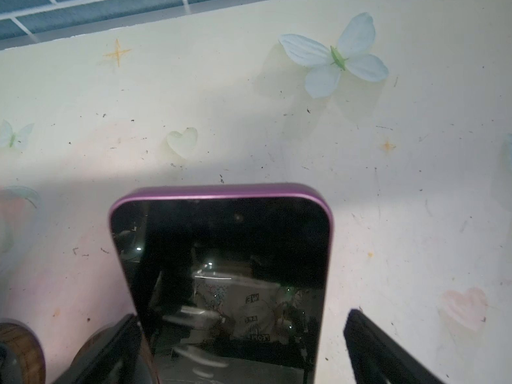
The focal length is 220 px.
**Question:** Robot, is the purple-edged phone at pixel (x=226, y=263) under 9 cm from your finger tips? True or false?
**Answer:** true

